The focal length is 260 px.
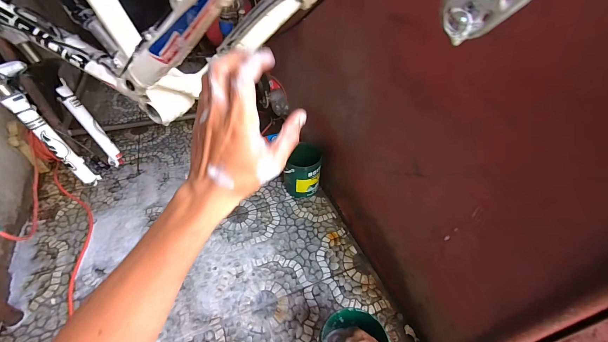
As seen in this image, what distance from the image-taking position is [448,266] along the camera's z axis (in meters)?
0.645

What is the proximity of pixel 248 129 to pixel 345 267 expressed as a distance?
866 mm

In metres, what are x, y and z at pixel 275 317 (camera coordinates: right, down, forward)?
(-0.092, 0.473, 0.855)

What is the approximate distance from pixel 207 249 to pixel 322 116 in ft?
2.300

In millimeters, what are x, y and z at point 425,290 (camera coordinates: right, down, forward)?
(343, 338, 747)

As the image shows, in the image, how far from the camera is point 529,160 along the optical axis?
0.385 metres

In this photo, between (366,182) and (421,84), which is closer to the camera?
(421,84)

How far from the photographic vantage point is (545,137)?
1.127 feet

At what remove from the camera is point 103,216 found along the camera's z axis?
110.2 cm

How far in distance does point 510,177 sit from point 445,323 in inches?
18.42

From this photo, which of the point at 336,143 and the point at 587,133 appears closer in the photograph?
the point at 587,133

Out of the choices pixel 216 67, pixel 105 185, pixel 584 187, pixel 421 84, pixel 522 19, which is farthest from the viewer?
pixel 105 185

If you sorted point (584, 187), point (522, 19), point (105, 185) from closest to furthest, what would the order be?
point (584, 187) → point (522, 19) → point (105, 185)

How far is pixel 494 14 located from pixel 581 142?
0.186 m

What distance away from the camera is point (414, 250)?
75.9 cm

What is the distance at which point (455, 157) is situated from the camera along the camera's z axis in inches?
21.76

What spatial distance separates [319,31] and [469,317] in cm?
97.9

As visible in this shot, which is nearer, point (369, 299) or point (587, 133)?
point (587, 133)

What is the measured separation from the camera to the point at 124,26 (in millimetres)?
400

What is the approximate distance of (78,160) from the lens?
0.811 metres

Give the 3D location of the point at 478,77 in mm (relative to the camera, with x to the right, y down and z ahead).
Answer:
(304, -164, 461)

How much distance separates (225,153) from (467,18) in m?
0.239

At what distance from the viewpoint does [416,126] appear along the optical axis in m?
0.644
